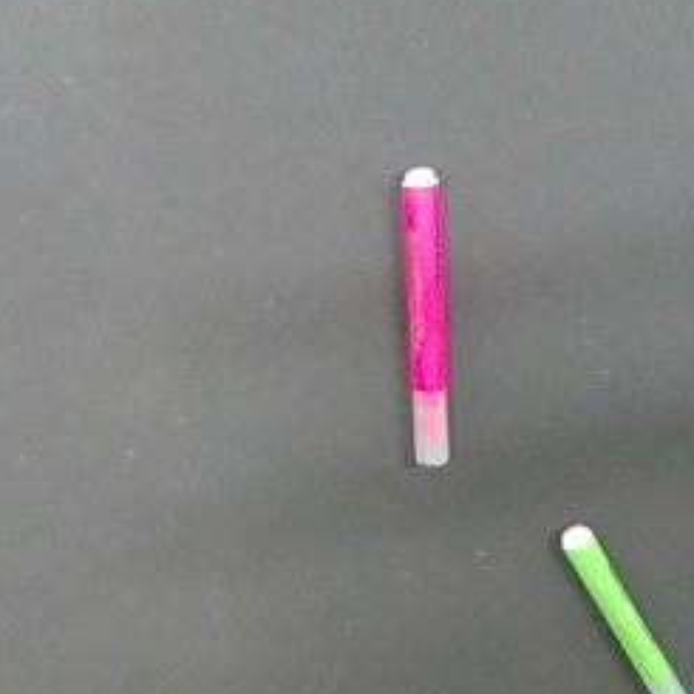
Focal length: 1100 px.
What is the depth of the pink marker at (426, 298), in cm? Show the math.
Real size: about 13.4 cm
Opposite edges: (421, 168), (434, 465)
Size in pixels = sqrt((434 - 421)^2 + (465 - 168)^2) = 297 px
Depth = focal length * real size / size in pixels = 1100 * 13.4 / 297 = 49.6 cm
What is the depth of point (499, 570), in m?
0.541
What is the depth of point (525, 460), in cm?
52.1
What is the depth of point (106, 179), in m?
0.463
